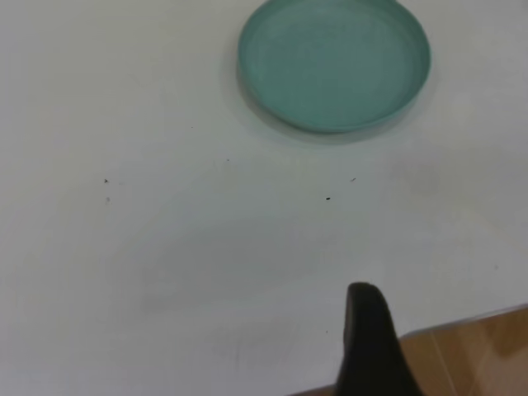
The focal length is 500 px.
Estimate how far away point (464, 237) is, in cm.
44.9
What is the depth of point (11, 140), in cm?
50.8
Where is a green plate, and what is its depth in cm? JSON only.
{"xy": [334, 66], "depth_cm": 53.4}
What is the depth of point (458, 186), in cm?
47.1
